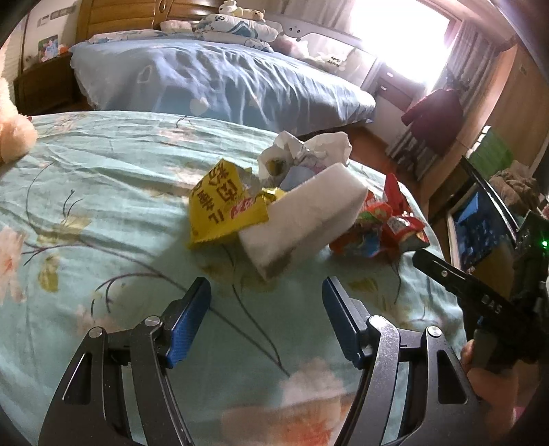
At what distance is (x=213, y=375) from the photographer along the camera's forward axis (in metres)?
0.09

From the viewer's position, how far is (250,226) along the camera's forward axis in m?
0.11

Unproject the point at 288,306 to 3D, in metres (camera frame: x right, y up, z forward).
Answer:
(0.016, -0.053, 0.133)

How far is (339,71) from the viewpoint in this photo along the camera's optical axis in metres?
1.44

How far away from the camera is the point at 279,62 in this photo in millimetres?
509

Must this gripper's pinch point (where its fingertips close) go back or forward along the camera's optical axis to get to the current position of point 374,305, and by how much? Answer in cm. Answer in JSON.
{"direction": "forward", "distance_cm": 2.2}

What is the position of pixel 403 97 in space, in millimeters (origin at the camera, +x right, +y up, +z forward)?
(1608, 1486, 1717)

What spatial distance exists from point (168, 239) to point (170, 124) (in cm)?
16.7

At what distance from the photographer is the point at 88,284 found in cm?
9.5

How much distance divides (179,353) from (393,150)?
2605mm

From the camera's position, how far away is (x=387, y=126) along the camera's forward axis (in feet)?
6.64

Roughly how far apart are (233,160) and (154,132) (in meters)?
0.10

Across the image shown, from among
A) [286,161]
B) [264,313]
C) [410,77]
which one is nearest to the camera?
[264,313]

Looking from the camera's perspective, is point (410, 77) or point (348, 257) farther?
point (410, 77)

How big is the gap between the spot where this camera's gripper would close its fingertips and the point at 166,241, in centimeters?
7.1

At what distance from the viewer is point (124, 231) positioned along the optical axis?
126mm

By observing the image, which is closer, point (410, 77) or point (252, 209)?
point (252, 209)

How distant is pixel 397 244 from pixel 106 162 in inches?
11.21

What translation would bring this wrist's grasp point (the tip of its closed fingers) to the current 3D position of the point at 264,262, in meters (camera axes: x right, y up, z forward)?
(0.000, 0.017, -0.028)

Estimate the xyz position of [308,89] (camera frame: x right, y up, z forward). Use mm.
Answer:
(138, 428, 558)

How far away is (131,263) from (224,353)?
8.0cm

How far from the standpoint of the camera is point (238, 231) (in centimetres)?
11.1

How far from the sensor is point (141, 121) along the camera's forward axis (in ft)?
0.70

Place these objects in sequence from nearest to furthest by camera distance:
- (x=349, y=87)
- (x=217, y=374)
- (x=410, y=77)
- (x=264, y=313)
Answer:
(x=217, y=374) < (x=264, y=313) < (x=349, y=87) < (x=410, y=77)

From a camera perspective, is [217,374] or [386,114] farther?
[386,114]

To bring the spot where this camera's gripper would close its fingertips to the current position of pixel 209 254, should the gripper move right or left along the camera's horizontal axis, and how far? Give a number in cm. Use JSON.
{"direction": "left", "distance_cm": 3.7}

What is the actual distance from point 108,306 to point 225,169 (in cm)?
10.8
